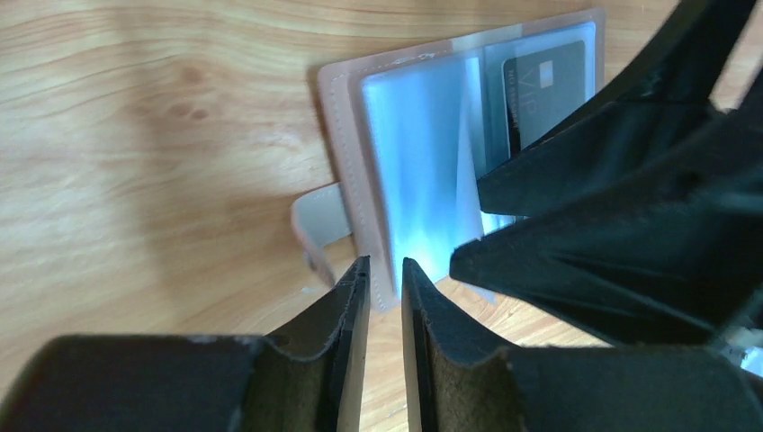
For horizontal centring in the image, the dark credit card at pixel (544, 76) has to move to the left.
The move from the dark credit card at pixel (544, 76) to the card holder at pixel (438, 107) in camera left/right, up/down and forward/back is 51 mm left, 21 mm down and 22 mm back.
